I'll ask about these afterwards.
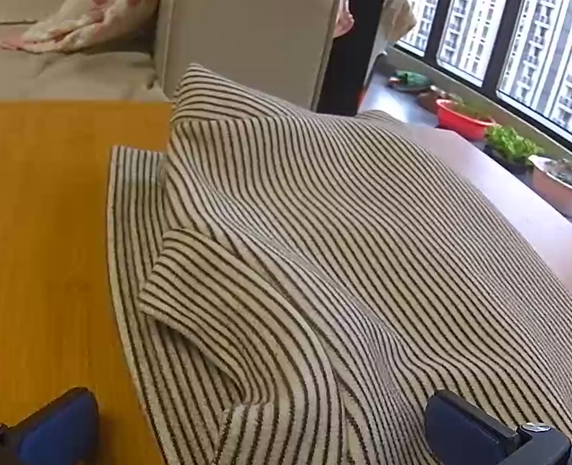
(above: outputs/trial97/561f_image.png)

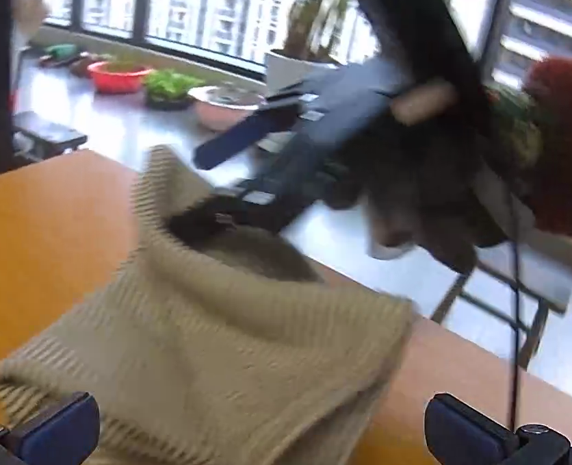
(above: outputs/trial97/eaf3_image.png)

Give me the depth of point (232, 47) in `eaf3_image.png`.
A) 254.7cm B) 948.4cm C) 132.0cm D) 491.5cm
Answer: A)
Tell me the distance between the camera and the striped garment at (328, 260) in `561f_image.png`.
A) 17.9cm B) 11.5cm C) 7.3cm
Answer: A)
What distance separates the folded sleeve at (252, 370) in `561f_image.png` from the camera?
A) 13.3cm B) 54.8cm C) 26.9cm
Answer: A)
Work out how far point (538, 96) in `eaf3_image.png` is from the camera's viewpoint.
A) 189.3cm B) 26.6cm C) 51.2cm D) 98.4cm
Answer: B)
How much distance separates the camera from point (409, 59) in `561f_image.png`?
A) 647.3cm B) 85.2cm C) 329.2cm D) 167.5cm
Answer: C)
